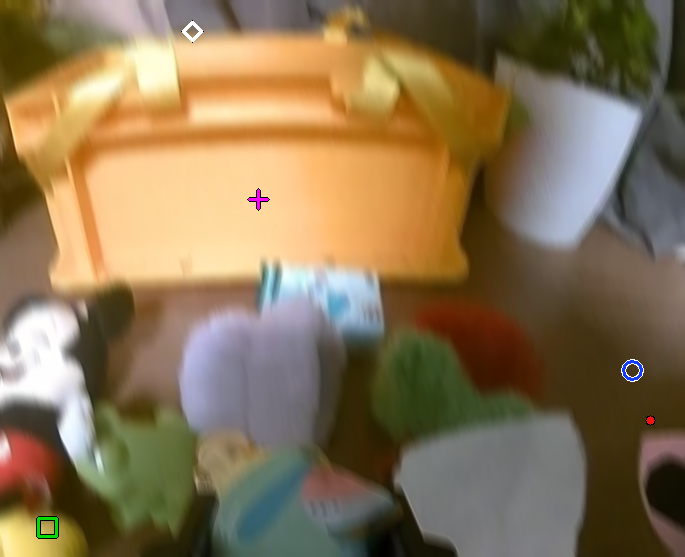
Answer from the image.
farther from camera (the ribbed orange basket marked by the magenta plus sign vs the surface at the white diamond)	surface at the white diamond
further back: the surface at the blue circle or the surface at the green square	surface at the blue circle
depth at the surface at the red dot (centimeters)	25.2
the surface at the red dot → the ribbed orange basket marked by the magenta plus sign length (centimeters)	28.6
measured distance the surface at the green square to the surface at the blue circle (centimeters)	35.5
